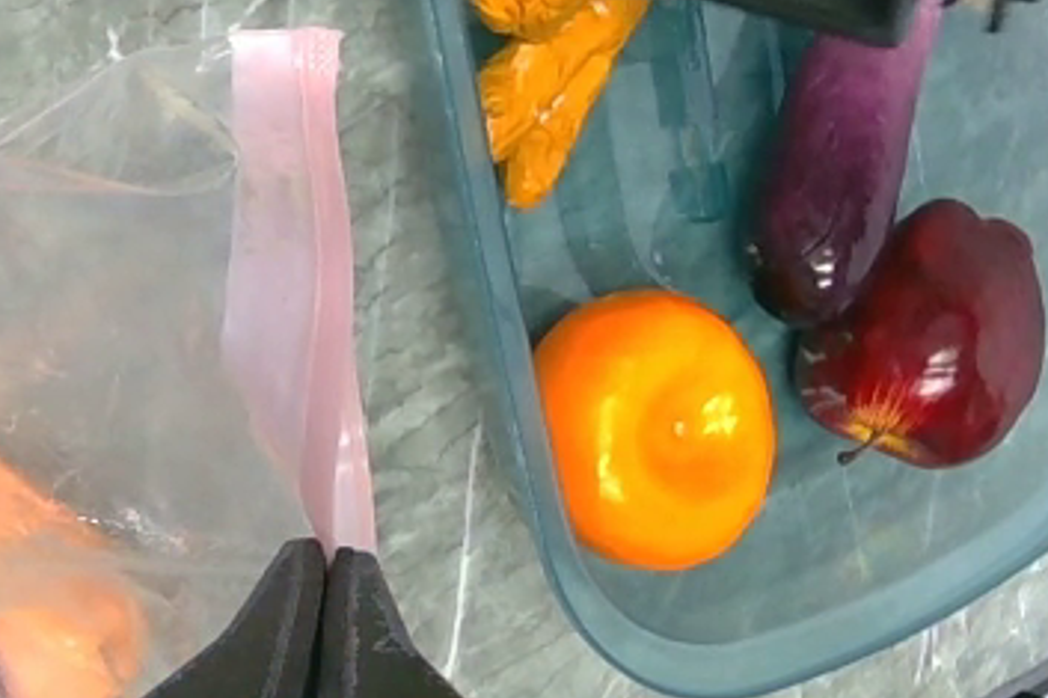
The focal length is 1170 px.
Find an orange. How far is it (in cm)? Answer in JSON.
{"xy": [660, 420], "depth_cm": 33.7}
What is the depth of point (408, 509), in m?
0.374
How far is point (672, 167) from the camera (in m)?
0.395
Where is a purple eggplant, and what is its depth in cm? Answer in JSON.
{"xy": [832, 191], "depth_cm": 36.6}
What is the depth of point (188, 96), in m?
0.324
